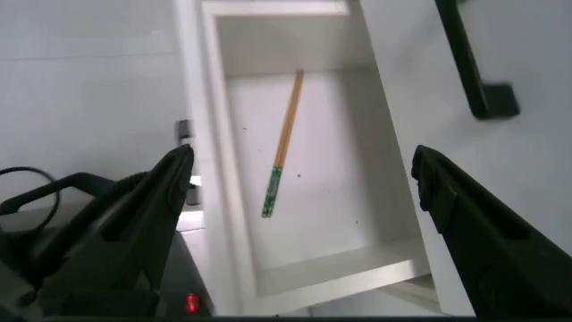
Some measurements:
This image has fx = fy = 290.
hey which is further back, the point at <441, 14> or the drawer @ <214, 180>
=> The drawer @ <214, 180>
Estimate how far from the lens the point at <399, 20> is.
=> 246 mm
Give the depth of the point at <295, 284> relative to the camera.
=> 283 mm
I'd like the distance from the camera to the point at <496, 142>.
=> 177 mm
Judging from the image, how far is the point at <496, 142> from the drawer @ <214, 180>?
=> 202 mm
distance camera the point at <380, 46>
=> 277 mm
